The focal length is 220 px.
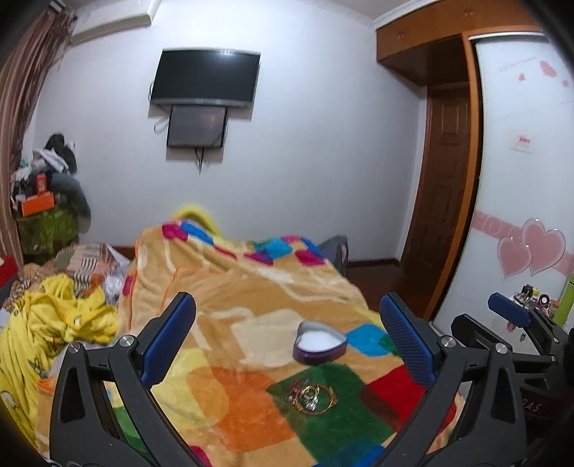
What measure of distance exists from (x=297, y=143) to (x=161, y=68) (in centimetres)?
118.0

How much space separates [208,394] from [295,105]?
1.70 meters

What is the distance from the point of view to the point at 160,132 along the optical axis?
1.24m

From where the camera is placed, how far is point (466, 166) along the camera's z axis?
4.486 feet

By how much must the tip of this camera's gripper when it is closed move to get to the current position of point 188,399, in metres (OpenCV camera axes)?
(-0.123, 0.176, 0.067)

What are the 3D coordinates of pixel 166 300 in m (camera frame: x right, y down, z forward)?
(-0.330, 0.189, 0.522)

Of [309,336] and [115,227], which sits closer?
[309,336]

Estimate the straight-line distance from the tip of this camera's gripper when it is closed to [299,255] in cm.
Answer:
79.8

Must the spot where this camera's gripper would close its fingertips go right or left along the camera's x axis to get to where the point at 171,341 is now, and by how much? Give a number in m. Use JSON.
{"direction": "left", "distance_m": 0.052}

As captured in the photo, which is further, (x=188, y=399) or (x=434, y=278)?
(x=434, y=278)

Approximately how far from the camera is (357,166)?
1.78m

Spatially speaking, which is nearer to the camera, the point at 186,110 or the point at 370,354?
the point at 370,354

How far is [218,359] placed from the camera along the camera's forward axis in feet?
0.95

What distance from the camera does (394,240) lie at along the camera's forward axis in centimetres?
221.1

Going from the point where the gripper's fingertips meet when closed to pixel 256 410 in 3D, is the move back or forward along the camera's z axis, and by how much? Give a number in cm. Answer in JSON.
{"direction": "forward", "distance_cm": 8.0}

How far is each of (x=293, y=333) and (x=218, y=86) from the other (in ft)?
4.89

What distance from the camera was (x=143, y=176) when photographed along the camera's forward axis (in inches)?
50.91

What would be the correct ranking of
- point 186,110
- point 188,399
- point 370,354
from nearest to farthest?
point 188,399 → point 370,354 → point 186,110

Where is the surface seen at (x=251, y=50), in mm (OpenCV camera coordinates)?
(-263, -1339, 1213)

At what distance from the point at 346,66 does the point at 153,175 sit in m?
1.77

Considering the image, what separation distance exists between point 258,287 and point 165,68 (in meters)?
1.54

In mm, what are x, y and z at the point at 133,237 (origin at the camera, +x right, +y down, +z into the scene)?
(-1171, 44, 1389)

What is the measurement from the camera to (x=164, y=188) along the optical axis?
1372 mm

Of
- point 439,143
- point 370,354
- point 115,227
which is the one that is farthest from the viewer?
point 439,143

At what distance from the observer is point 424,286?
6.006ft

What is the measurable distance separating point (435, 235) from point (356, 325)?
182.0 cm

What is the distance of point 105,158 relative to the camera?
1.14m
